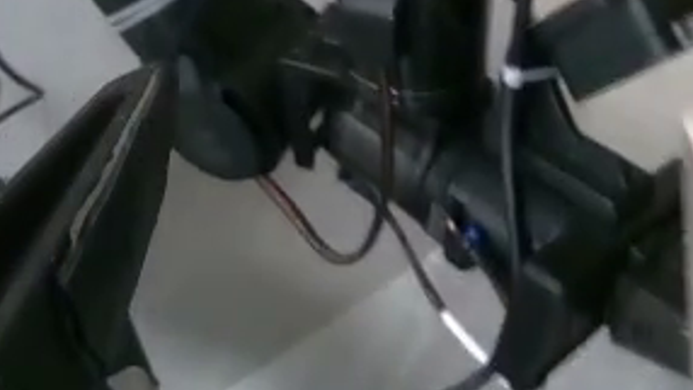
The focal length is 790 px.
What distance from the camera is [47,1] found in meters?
0.703

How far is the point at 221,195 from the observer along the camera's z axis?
913mm

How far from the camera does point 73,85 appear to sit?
29.93 inches

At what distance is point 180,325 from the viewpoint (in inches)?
39.42

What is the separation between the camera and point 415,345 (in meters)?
1.030

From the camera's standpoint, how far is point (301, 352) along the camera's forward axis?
3.558 ft

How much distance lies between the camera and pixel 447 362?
100.0 cm

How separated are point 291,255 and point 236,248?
7.8cm

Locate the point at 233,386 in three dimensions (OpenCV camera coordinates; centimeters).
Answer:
(-14.3, 24.6, 109.2)

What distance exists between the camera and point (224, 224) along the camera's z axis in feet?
3.069

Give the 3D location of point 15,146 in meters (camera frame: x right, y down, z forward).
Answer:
(-0.305, -0.048, 0.772)

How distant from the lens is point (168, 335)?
1.002m

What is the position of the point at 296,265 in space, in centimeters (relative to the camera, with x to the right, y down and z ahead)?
(-5.9, 8.5, 102.4)
